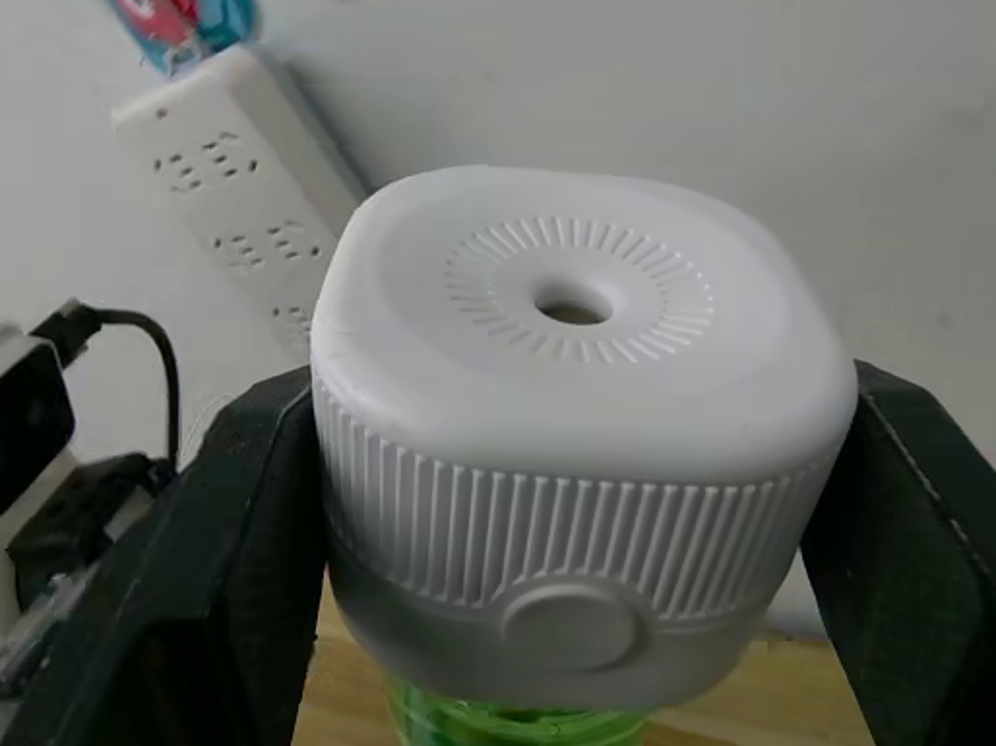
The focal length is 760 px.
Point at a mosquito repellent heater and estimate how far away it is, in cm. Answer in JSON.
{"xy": [586, 378], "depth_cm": 7.1}
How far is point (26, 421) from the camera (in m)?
0.22
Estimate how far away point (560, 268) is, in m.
0.09
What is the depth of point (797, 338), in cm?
7.8
